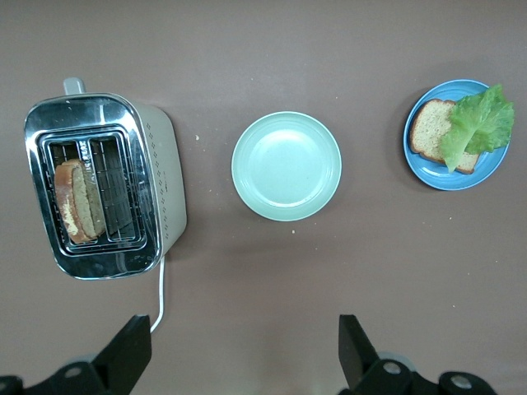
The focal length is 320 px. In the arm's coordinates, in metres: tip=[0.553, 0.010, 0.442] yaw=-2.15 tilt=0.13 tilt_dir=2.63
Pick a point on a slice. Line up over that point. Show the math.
Slice: at (76, 188)
Going straight down, the gripper lands at: (258, 183)
Offset right in the image ≈ -0.215 m
Offset up in the image ≈ 0.035 m
Image right, in the arm's axes = (cos(yaw), sin(yaw)) = (cos(-2.15), sin(-2.15)) = (-0.547, -0.837)
Image up, in the arm's axes = (-sin(yaw), cos(yaw)) = (0.837, -0.547)
Move = offset right × image right + offset up × image up = -0.215 × (-0.547, -0.837) + 0.035 × (0.837, -0.547) = (0.147, 0.161) m
Goal = tip + move = (0.553, 0.010) + (0.147, 0.161) = (0.700, 0.171) m
Distance to move = √(0.147² + 0.161²) = 0.218 m
Lined up to begin with (within 0.02 m)? 0.218 ≥ 0.02, so no
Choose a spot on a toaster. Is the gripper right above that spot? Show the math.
Toaster: at (121, 137)
Going straight down, the gripper lands at: (258, 183)
Offset right in the image ≈ -0.170 m
Offset up in the image ≈ 0.093 m
Image right, in the arm's axes = (cos(yaw), sin(yaw)) = (cos(-2.15), sin(-2.15)) = (-0.547, -0.837)
Image up, in the arm's axes = (-sin(yaw), cos(yaw)) = (0.837, -0.547)
Move = offset right × image right + offset up × image up = -0.170 × (-0.547, -0.837) + 0.093 × (0.837, -0.547) = (0.171, 0.091) m
Goal = tip + move = (0.553, 0.010) + (0.171, 0.091) = (0.724, 0.101) m
Distance to move = √(0.171² + 0.091²) = 0.194 m
Lined up (within 0.02 m)? 0.194 ≥ 0.02, so no
